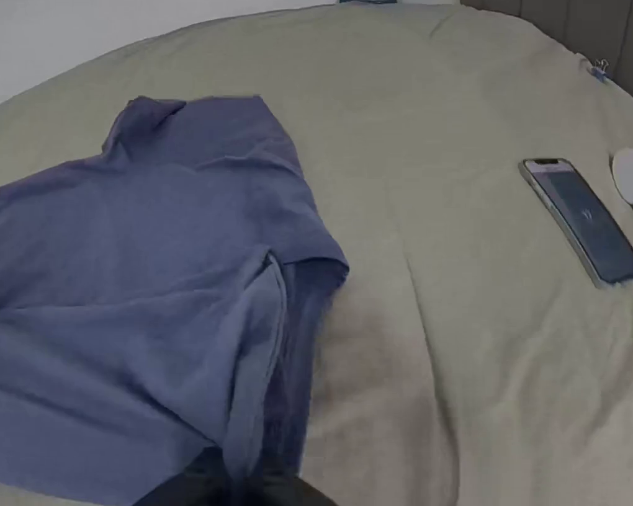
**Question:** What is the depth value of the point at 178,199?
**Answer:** I'd say 26.7 cm.

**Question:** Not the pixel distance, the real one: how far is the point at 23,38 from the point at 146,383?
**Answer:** About 124.8 cm.

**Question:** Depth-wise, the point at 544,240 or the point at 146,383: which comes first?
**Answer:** The point at 146,383.

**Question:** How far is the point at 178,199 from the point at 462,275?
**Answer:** ~22.0 cm

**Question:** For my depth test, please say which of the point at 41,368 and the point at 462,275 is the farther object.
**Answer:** The point at 462,275 is further away.

